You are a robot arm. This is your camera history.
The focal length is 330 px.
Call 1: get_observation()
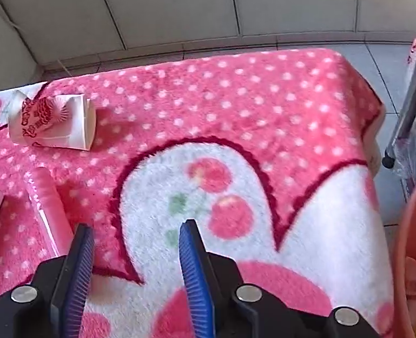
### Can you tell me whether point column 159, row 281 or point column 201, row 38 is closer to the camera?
point column 159, row 281

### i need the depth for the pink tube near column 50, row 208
approx. 8.9 inches

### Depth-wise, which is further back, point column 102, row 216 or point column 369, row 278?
point column 102, row 216

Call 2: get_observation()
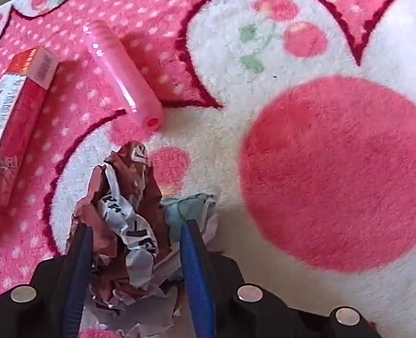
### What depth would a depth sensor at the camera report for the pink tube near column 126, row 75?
approx. 8.0 inches

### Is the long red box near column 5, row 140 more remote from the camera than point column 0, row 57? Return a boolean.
false

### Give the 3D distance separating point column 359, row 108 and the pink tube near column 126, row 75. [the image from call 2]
approx. 5.6 inches

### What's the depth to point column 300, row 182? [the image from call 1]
approx. 9.0 inches

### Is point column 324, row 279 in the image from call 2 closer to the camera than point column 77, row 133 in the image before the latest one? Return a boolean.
true

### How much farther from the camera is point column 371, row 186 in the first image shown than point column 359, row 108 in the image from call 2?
1.5 inches

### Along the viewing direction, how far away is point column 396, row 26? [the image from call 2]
approx. 6.9 inches

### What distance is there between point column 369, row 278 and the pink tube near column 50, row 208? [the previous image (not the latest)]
approx. 8.7 inches

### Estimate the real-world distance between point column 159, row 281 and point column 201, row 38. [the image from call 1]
approx. 38.6 inches

